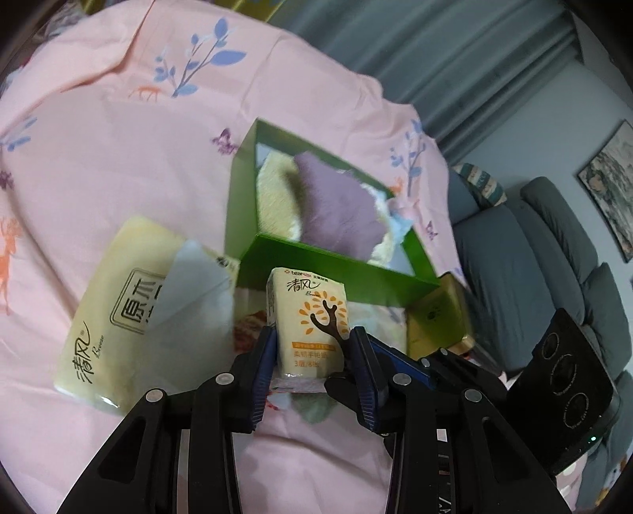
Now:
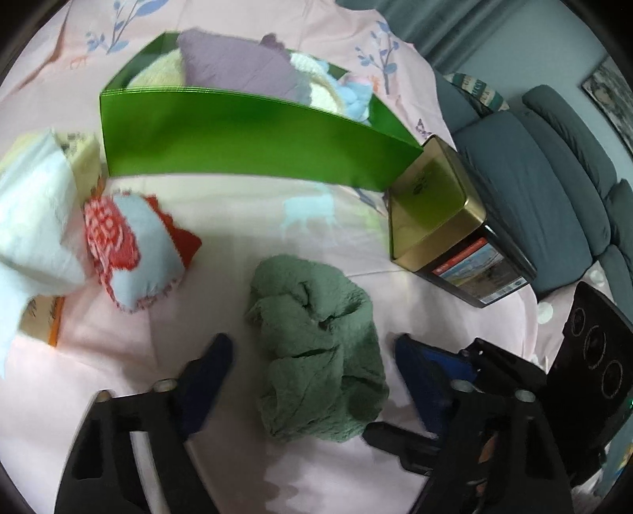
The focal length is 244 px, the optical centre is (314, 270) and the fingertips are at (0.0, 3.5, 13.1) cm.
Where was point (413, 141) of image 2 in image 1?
[434, 276]
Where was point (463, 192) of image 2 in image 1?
[464, 329]
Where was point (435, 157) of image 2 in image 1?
[447, 290]
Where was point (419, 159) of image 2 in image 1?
[435, 290]
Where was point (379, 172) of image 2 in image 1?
[404, 295]
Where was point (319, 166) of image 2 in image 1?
[369, 292]
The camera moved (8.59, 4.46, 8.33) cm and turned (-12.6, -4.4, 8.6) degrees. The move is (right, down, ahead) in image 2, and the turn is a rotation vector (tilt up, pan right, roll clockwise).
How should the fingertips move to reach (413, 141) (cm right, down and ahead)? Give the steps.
In image 1: (434, 276)
Lens distortion: too large to triangulate
Depth ≈ 20.8 cm
Right of the camera ≈ 10.0 cm
Down from the camera ≈ -13.1 cm
Offset = (right, down, depth) - fingertips = (10.0, -13.1, 20.8) - (0.0, 3.5, 13.1) = (10.0, -16.6, 7.7) cm
Between the fingers? no
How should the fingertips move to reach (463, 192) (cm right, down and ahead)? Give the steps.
In image 1: (464, 329)
Lens distortion: too large to triangulate
Depth ≈ 14.3 cm
Right of the camera ≈ 10.6 cm
Down from the camera ≈ -5.5 cm
Offset = (right, down, depth) - fingertips = (10.6, -5.5, 14.3) - (0.0, 3.5, 13.1) = (10.6, -9.0, 1.2) cm
Between the fingers? no
